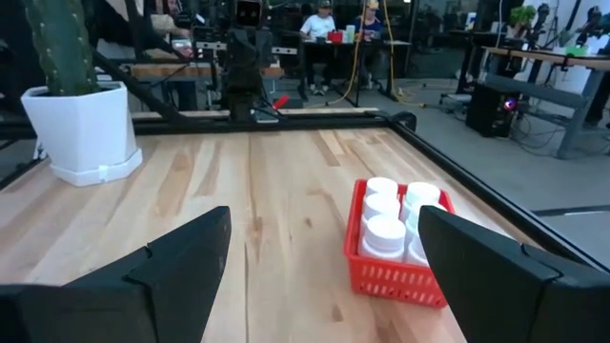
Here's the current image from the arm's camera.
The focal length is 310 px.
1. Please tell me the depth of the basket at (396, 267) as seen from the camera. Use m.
Roughly 0.274 m.
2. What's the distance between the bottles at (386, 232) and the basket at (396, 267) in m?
Roughly 0.031 m.
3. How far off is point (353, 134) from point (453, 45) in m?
Roughly 4.909 m.
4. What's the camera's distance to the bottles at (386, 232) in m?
Roughly 0.283 m.
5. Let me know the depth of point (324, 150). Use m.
Roughly 0.646 m.
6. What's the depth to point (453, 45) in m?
Roughly 4.732 m.
